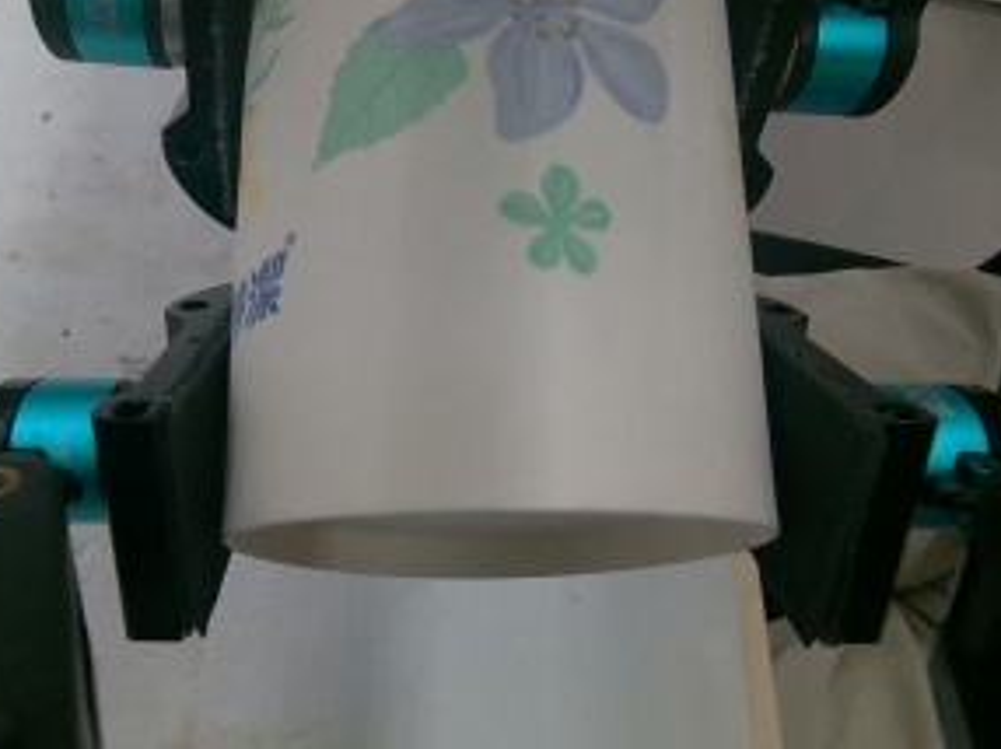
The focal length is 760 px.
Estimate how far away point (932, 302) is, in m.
0.420
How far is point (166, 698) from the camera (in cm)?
17.7
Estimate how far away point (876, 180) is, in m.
1.087
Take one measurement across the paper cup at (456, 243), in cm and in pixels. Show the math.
Real size ≈ 4.5 cm
Edges: (236, 243), (747, 243)
Size in pixels = 747 − 236 = 511 px
